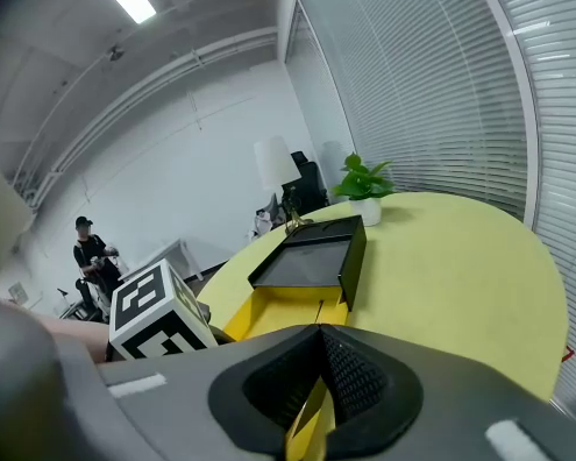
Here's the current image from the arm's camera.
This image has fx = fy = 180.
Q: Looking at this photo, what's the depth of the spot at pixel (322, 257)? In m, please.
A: ~0.351 m
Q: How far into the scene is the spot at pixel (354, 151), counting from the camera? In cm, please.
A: ~119.8 cm
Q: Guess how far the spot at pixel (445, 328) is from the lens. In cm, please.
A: ~15.9 cm
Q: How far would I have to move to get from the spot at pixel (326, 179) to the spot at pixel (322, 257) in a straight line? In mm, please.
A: ~2071 mm
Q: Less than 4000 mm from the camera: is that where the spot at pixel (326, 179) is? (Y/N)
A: Y
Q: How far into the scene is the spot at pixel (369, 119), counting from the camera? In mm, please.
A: ~864 mm
